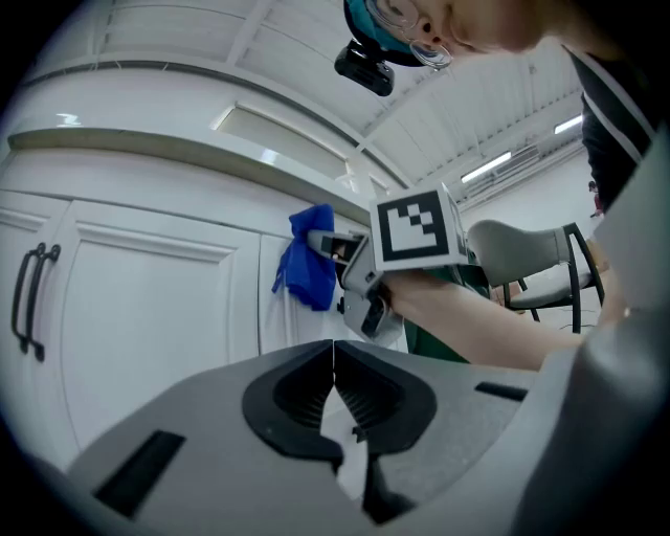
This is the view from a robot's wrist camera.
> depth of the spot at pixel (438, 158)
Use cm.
228.9
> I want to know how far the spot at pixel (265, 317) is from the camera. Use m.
0.185
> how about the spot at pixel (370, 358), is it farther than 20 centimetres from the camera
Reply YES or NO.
NO
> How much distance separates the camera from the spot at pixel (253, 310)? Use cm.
17.9
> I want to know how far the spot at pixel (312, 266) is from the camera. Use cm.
21.9
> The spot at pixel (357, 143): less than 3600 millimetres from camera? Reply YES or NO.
YES
